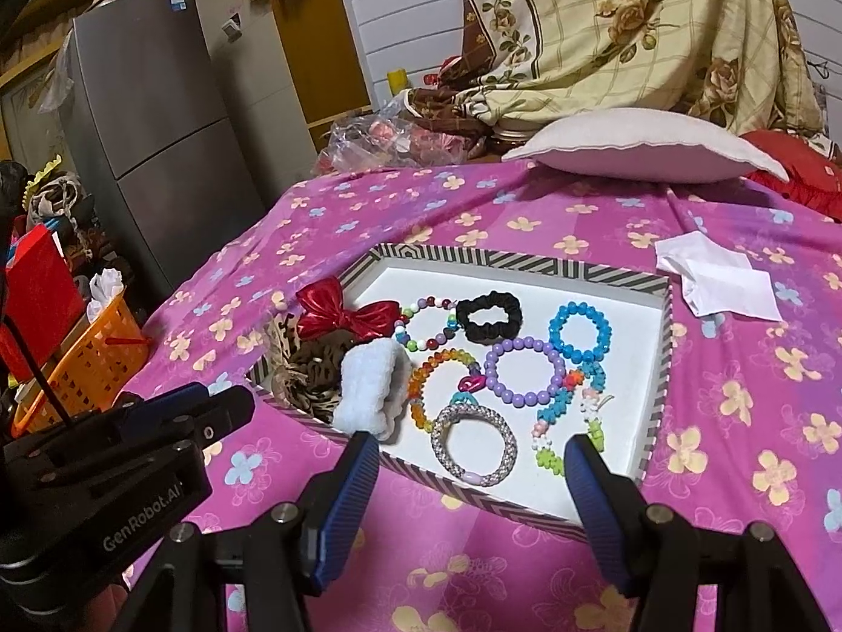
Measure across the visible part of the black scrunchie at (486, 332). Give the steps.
True size ≈ 5.7 cm
Edge pixels: (459, 322), (521, 311)
Size in pixels = √((521 − 459)² + (322 − 311)²) = 63 px
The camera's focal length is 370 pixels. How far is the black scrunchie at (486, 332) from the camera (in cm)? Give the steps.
Depth = focal length × true size / size in pixels = 370 × 5.7 / 63 = 33.5 cm
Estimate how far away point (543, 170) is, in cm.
57.7
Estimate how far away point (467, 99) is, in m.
0.82
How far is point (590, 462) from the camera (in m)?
0.10
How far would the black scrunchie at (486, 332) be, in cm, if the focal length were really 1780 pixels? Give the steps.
Depth = focal length × true size / size in pixels = 1780 × 5.7 / 63 = 161.0 cm
